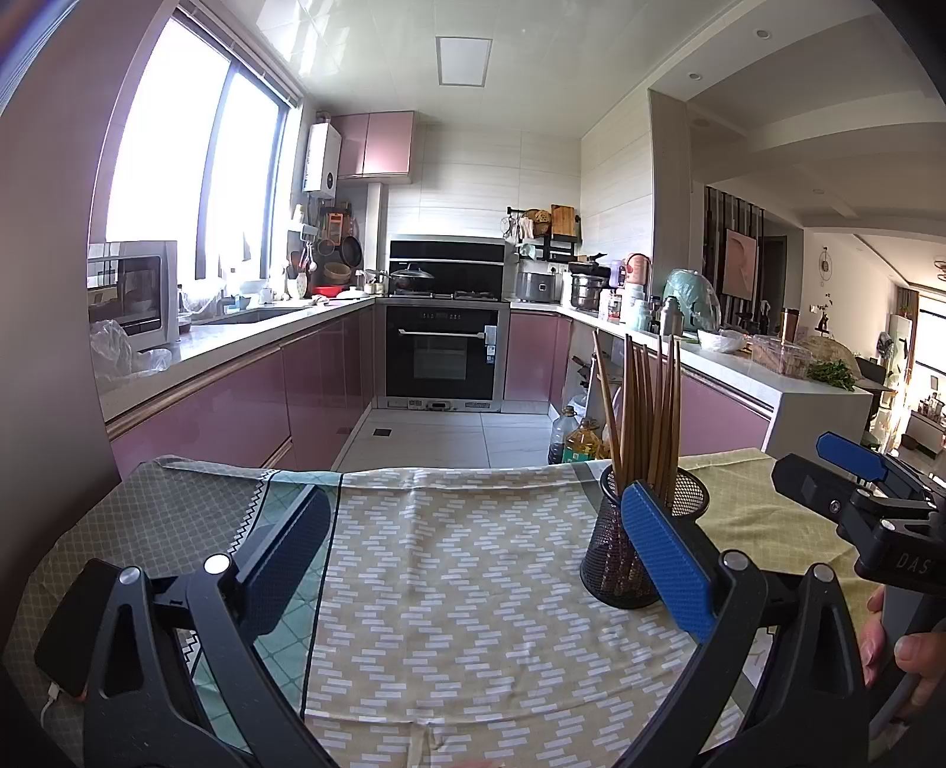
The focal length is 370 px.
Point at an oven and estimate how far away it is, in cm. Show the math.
Position in the image: (441, 350)
Edges: (379, 351), (505, 357)
Size in the image = √((505 − 379)² + (357 − 351)²) = 126 px
Physical size ≈ 85.5 cm
Depth = focal length × physical size ÷ size in the image = 370 × 85.5 ÷ 126 = 251.1 cm
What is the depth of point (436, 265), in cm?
265.7
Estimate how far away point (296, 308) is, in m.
1.61
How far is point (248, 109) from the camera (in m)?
1.32
